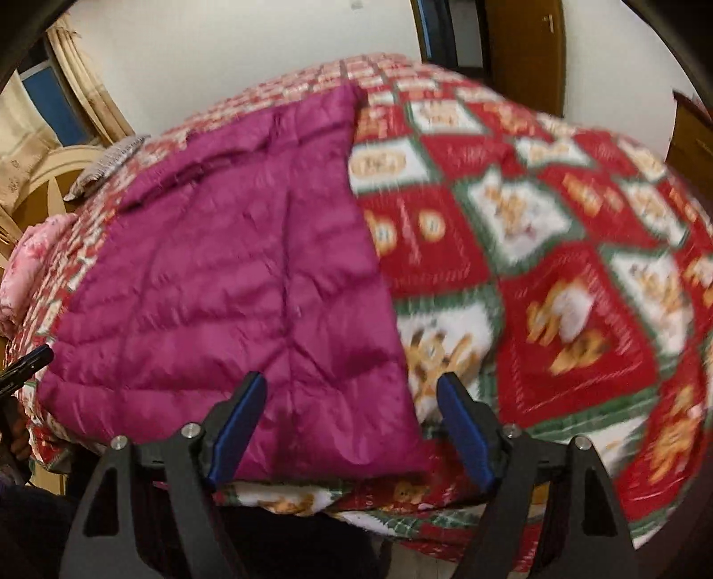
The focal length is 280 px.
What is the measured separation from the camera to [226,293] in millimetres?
171

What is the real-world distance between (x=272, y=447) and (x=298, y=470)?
0.68 inches

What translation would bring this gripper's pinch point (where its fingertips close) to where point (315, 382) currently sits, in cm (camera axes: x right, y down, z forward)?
(-1.8, 0.3, 0.8)

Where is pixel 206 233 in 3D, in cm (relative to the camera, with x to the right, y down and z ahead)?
(-12.5, -6.4, 21.4)

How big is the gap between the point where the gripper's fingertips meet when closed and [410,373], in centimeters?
3.0

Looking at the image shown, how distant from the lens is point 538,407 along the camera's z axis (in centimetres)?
9.8

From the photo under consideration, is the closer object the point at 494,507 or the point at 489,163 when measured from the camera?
the point at 494,507

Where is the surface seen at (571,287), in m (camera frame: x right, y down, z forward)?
(0.112, -0.009, 0.103)

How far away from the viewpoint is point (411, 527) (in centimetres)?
9.4

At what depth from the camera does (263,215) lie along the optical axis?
0.679 ft

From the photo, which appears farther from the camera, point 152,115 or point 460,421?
point 152,115

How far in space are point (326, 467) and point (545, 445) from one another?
94 mm

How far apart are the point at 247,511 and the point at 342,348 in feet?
0.42

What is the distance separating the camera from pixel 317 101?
318 mm

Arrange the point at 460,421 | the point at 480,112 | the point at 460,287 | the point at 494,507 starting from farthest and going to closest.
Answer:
the point at 480,112, the point at 460,287, the point at 460,421, the point at 494,507

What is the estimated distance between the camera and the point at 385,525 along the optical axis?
0.10 meters

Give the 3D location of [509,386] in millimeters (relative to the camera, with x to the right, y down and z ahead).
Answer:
(81, 41, 117)

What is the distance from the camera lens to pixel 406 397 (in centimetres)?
12.1

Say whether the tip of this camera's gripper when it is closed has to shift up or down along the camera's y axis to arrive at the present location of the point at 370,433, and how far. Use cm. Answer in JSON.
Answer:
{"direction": "down", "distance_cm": 2.1}

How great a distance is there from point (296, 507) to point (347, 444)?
0.190ft

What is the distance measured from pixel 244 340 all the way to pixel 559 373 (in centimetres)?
17.0

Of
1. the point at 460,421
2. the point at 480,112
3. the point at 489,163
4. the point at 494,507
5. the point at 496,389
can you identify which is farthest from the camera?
the point at 480,112

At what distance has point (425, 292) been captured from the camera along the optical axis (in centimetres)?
14.5

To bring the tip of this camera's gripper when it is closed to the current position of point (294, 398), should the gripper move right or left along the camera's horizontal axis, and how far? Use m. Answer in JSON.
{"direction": "left", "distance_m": 0.028}

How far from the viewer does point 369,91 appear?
1.283ft

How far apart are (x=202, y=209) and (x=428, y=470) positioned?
291 millimetres

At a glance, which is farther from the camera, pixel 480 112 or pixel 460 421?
pixel 480 112
